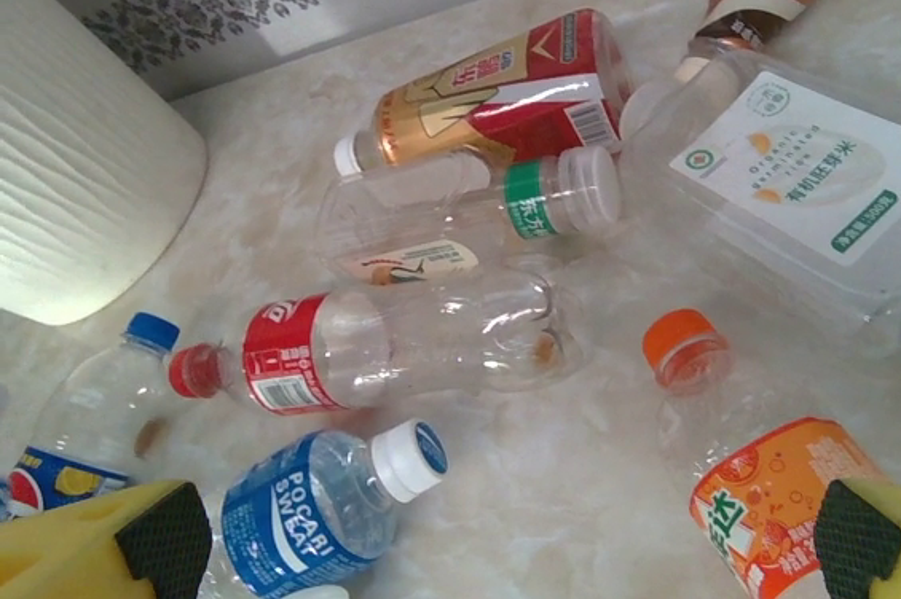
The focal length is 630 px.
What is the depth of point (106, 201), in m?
0.470
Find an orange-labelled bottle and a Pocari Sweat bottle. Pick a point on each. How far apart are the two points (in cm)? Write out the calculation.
Orange-labelled bottle: pixel (766, 507), depth ≈ 18.4 cm
Pocari Sweat bottle: pixel (311, 507), depth ≈ 25.0 cm
Gap in the image plane ≈ 15.7 cm
Depth gap = 25.0 - 18.4 = 6.6 cm
Straight-line distance = √(gap in the image plane² + depth gap²) = √(15.7² + 6.6²) = 17.0 cm
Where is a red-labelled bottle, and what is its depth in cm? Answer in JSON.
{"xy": [367, 348], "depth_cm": 29.9}
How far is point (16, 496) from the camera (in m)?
0.328
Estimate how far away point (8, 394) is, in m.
0.518
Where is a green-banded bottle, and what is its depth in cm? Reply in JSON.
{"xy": [511, 204], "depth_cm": 30.6}
